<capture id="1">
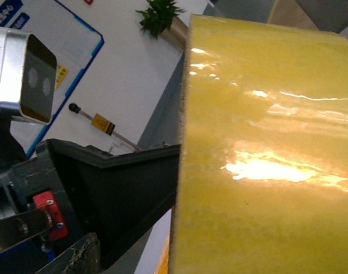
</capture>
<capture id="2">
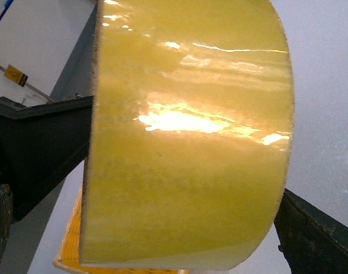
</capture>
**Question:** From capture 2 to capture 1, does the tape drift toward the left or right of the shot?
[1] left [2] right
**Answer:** [2] right

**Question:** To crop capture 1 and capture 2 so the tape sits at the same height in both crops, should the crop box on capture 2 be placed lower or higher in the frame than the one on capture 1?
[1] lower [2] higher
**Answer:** [2] higher

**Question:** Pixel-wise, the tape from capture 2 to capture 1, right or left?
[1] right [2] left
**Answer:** [1] right

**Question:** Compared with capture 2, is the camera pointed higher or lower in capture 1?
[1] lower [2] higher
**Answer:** [2] higher

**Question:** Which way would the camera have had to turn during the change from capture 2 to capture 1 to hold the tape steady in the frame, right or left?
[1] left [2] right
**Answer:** [2] right

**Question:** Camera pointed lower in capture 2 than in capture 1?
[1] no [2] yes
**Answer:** [2] yes

